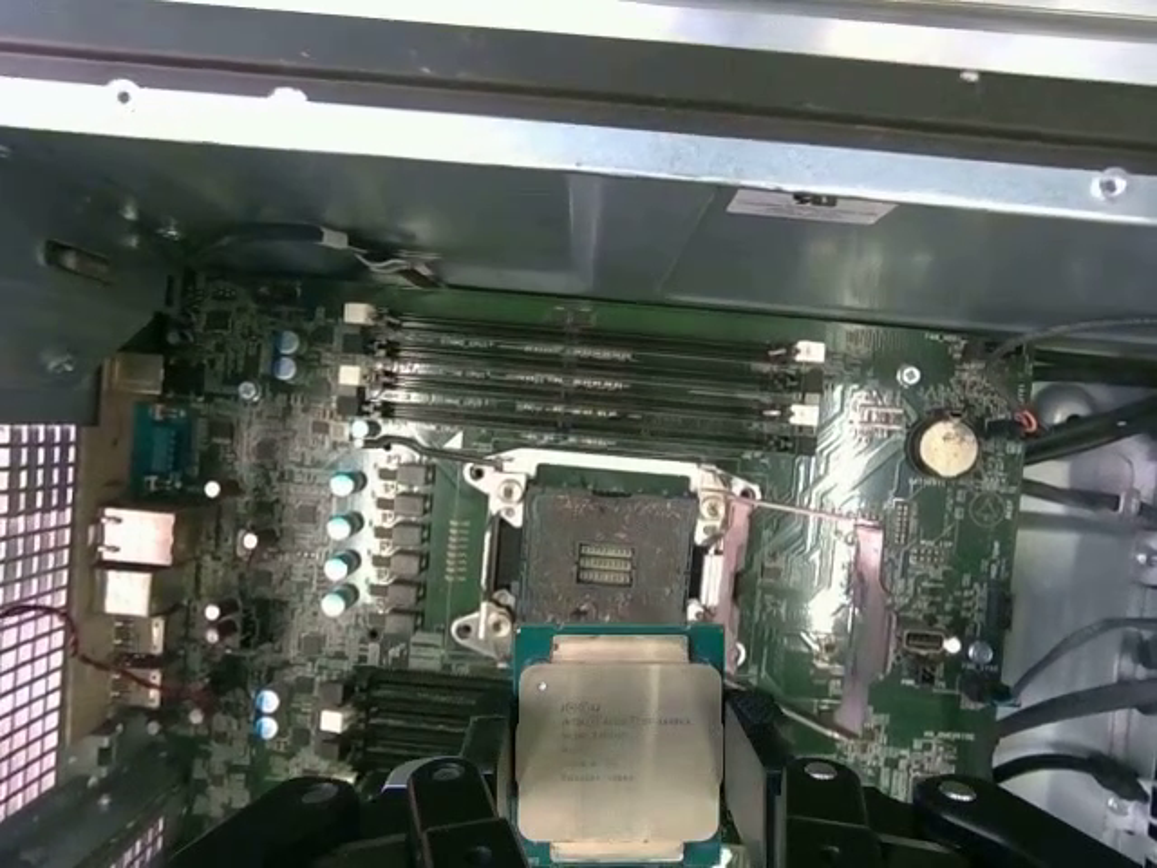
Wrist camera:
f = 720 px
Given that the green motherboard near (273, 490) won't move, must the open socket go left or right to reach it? left
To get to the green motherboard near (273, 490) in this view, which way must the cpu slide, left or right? left
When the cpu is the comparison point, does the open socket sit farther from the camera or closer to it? farther
